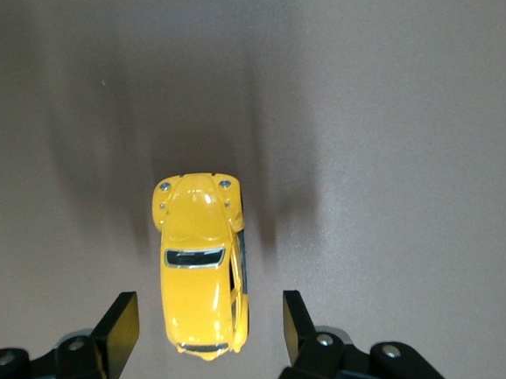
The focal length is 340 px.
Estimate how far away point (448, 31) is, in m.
0.16
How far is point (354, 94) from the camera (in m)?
0.17
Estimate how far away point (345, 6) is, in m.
0.17
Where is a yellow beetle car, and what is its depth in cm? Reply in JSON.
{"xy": [200, 261], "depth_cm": 14.6}
